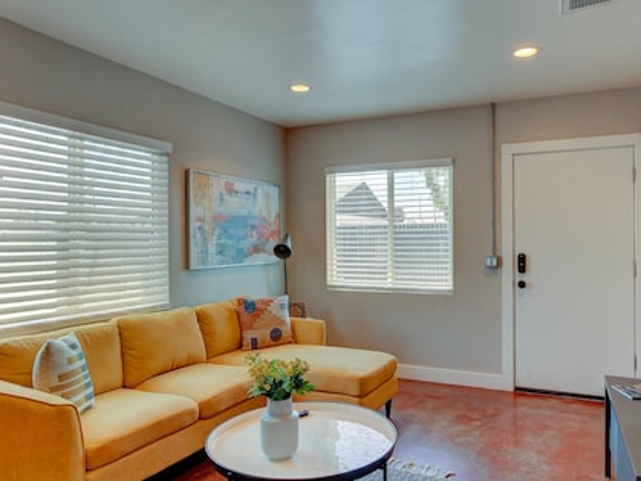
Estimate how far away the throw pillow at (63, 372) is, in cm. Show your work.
Edges: (75, 332), (75, 407)
Actual size ≈ 36.0 cm
Apparent size = 407 − 332 = 75 px
Focal length ≈ 480 px
Distance = focal length × actual size / apparent size = 480 × 36.0 / 75 = 230.4 cm
